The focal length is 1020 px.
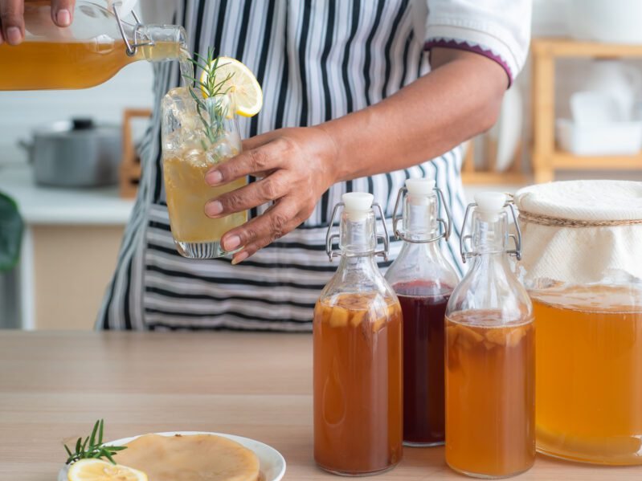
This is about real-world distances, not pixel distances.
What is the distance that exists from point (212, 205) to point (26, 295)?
1793mm

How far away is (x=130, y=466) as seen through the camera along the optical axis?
906 millimetres

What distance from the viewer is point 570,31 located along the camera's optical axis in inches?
111

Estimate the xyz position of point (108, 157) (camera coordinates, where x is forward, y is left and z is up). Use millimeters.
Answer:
(2735, 567, 221)

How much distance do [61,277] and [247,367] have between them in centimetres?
145

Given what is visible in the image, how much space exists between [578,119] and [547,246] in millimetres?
1953

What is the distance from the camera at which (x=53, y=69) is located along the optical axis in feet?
3.59

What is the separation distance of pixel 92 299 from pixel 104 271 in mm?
81

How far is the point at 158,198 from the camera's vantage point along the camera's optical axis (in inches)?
59.1

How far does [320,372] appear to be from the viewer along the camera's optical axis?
0.94m

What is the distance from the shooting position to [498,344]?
2.91 ft

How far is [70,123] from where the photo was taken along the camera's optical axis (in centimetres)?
290

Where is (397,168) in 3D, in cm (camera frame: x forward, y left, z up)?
(128, -10, 9)

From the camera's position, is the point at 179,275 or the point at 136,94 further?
the point at 136,94

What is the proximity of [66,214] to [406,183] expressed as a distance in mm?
1745

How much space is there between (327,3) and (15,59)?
1.61 feet

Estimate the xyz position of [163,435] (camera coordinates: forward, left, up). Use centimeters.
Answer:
(98, 15, -19)

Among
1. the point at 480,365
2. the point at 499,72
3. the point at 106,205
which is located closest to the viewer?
the point at 480,365

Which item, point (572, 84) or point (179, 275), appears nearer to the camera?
point (179, 275)

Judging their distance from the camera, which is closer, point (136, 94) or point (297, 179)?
point (297, 179)

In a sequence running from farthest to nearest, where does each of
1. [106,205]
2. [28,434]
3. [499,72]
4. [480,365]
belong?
[106,205], [499,72], [28,434], [480,365]

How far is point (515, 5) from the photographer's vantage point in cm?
136

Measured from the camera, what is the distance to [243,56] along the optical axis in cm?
146
